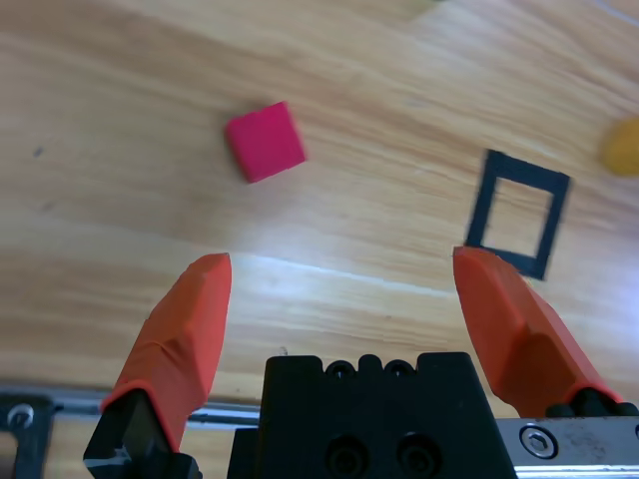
* **viewer distance to pixel 126,117:** 25.6 cm
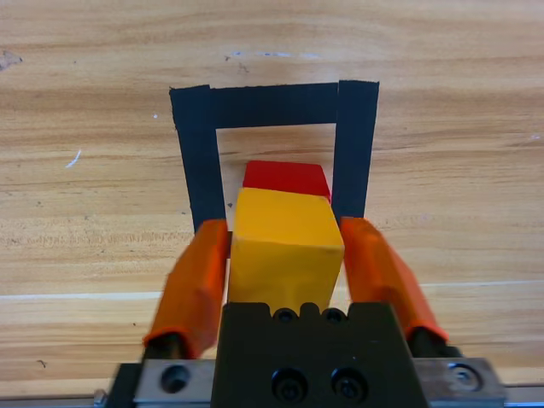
* **viewer distance to pixel 166,312:** 9.1 cm
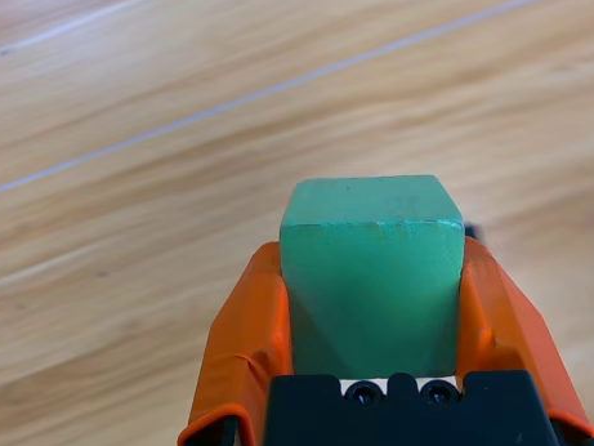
* **viewer distance to pixel 250,311:** 11.0 cm
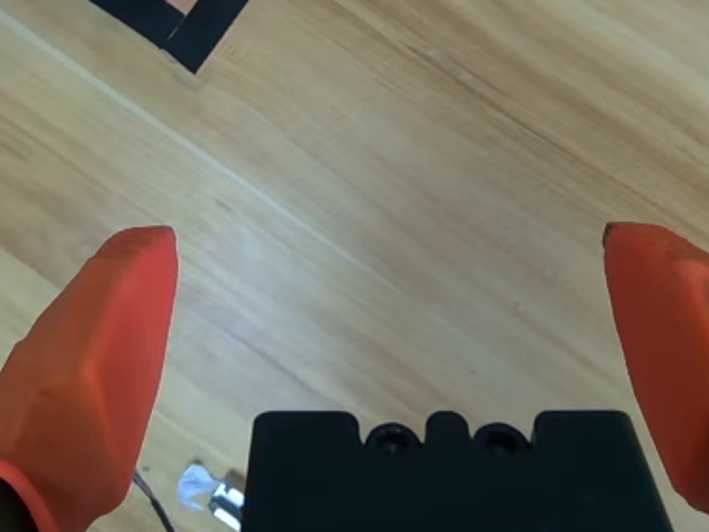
* **viewer distance to pixel 245,303:** 35.0 cm
